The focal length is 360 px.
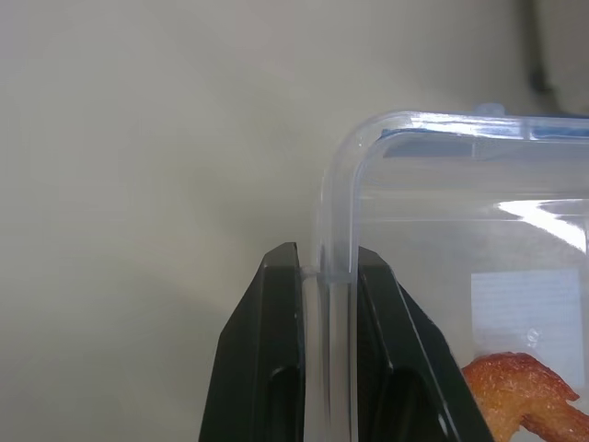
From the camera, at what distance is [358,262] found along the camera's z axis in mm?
83

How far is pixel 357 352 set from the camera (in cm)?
7.3

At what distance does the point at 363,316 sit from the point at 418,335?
0.011 m

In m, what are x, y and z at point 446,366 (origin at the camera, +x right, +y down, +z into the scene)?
(0.026, 0.025, 0.061)

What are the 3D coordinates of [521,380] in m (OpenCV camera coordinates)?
(0.074, 0.052, 0.117)

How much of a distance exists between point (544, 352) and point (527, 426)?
2.8 centimetres

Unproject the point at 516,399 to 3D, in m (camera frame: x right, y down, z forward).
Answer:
(0.071, 0.057, 0.115)

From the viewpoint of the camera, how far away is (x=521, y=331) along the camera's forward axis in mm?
127

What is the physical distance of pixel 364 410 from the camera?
69mm

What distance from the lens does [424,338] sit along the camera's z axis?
0.065 metres

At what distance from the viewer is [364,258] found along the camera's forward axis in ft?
0.278

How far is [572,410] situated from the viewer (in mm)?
116

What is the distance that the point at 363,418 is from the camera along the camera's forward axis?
69 mm

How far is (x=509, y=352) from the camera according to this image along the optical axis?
0.407ft
